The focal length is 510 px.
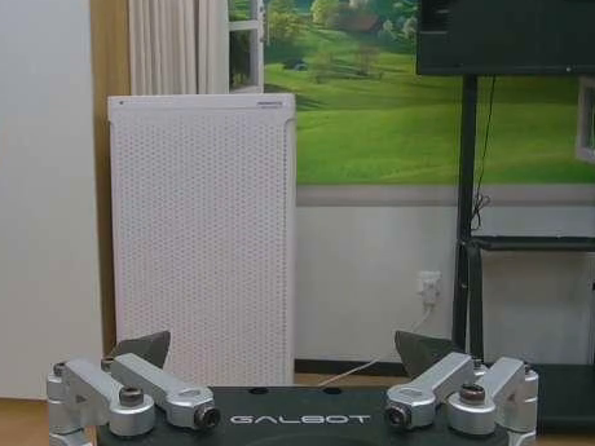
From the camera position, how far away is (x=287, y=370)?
159.5 centimetres

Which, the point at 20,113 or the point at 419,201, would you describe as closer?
the point at 20,113

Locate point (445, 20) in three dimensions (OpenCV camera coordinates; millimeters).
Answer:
(475, -655, 1686)

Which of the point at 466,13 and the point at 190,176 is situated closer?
the point at 190,176

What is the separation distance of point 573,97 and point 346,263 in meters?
1.041

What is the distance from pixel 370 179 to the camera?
2.026 metres

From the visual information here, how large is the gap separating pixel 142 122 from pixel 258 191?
40.2 centimetres

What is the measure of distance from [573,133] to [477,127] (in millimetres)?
349

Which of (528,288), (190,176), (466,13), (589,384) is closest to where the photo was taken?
(190,176)

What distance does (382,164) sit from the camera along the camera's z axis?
6.615 feet

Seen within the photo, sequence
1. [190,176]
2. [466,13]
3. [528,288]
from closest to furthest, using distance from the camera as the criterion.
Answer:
[190,176] → [466,13] → [528,288]

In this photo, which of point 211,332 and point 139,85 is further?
point 139,85

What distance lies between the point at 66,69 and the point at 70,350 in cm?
90.4

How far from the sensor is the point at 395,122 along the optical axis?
1.992 m

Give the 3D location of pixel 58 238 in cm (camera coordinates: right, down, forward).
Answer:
(-76.4, 5.0, 157.9)

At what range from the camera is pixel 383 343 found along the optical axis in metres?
2.116

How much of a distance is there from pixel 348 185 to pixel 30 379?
134.5cm

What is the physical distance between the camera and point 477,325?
1.778m

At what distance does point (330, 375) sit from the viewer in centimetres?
209.5

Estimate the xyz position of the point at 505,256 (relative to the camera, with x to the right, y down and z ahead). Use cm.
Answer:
(80.1, 13.1, 204.2)

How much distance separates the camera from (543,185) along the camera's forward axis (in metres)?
2.010

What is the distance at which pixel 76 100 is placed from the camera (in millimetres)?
1527

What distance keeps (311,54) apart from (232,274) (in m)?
0.937
